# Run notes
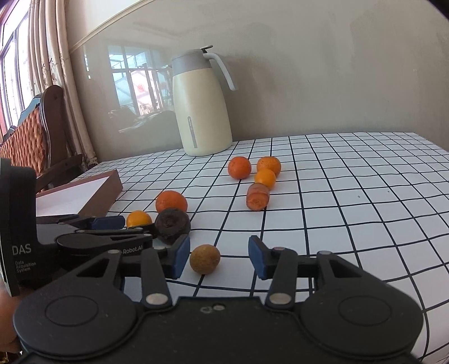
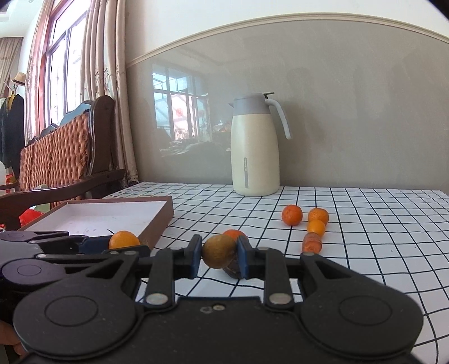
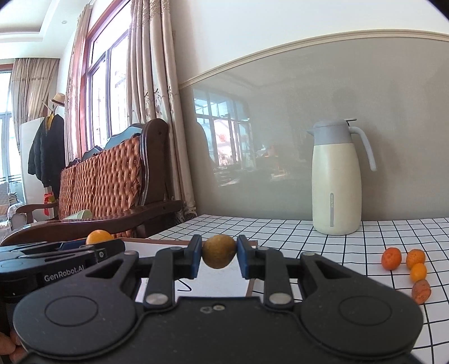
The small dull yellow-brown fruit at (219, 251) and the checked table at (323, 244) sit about 374 millimetres from each other.
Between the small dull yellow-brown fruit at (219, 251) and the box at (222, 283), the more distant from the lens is the box.
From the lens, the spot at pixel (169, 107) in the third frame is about 795 millimetres away.
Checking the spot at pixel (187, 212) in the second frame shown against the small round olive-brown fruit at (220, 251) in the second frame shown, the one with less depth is the small round olive-brown fruit at (220, 251) in the second frame shown.
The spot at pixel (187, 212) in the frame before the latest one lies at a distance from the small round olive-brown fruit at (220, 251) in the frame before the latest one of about 367 millimetres.
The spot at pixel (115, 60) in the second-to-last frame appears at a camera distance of 723 millimetres.
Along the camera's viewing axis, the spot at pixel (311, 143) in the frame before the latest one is 568 millimetres out.
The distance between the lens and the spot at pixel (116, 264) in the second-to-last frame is 78 millimetres.
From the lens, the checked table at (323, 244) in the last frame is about 406 millimetres away.
